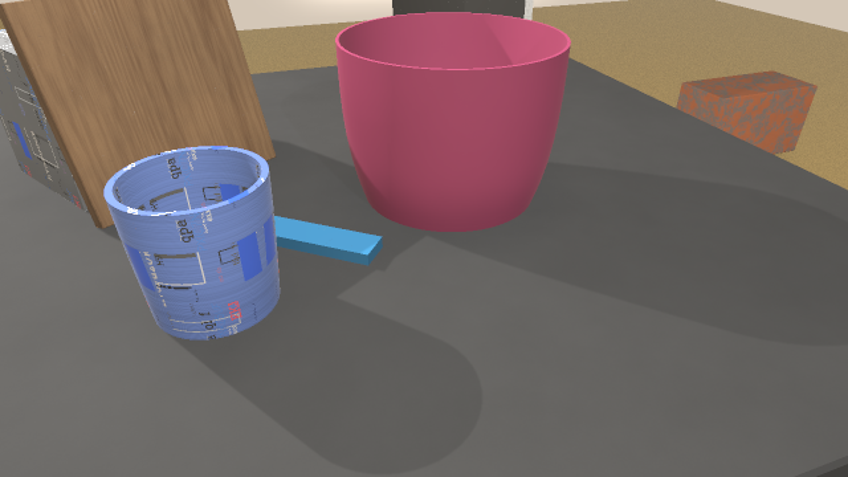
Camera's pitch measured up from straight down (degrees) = 58
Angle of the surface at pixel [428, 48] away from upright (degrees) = 1
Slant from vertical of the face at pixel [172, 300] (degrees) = 4
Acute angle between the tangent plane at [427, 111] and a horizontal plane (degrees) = 89
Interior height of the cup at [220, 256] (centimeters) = 6.9
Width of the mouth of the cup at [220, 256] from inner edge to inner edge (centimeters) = 6.6
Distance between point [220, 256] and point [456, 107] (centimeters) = 14.3
